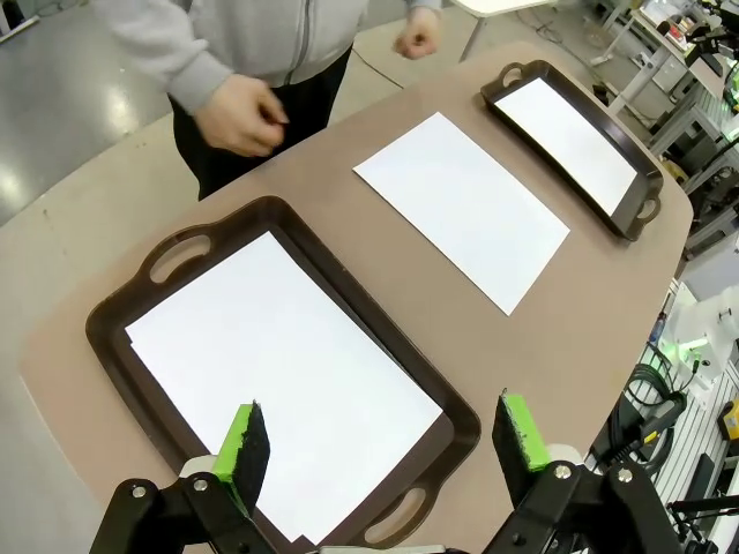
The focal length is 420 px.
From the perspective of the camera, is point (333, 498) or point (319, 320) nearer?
point (333, 498)

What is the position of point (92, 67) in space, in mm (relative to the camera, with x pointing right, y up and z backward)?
(-1439, 1111, -1643)

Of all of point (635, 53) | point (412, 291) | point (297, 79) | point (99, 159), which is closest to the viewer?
point (412, 291)

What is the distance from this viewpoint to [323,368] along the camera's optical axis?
1.484ft

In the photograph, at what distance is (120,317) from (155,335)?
4.8 centimetres

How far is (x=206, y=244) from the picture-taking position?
1.563 ft

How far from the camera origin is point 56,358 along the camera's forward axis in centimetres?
38.4

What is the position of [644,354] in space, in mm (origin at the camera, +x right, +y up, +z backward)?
(596, -163, -746)

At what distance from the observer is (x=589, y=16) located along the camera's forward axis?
3.034 meters

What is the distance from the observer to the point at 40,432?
1002 millimetres

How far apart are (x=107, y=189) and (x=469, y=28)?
238.7 cm

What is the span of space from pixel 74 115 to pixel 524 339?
2051 millimetres

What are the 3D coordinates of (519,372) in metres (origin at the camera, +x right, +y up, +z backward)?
(0.197, -0.121, -0.507)

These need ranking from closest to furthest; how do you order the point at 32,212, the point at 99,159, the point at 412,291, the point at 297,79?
the point at 412,291, the point at 297,79, the point at 32,212, the point at 99,159

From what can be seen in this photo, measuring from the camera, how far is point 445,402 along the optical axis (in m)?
0.460

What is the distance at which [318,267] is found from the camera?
0.496m

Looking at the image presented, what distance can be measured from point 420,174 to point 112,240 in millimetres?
1267

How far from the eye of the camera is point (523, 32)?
2484mm

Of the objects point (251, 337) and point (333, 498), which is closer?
point (333, 498)

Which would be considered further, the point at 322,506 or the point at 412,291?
the point at 412,291

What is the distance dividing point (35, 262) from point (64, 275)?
0.161 metres

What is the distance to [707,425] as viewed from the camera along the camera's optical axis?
708mm

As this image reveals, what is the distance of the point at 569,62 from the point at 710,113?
4.283ft
